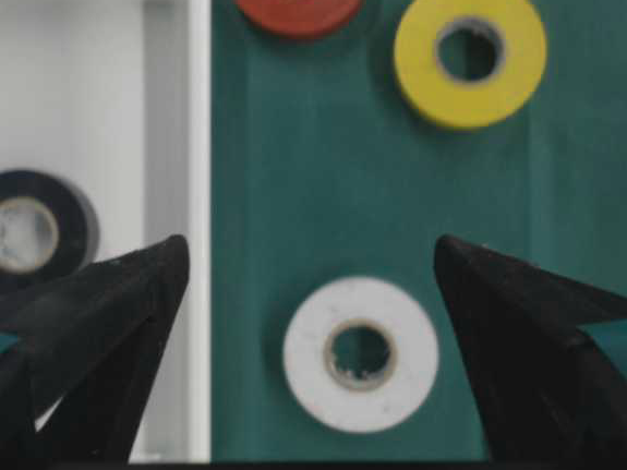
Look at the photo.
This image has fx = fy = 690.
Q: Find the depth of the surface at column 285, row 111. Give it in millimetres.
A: 363 millimeters
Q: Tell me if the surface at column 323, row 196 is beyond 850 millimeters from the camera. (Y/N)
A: N
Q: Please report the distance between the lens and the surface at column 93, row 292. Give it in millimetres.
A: 118 millimeters
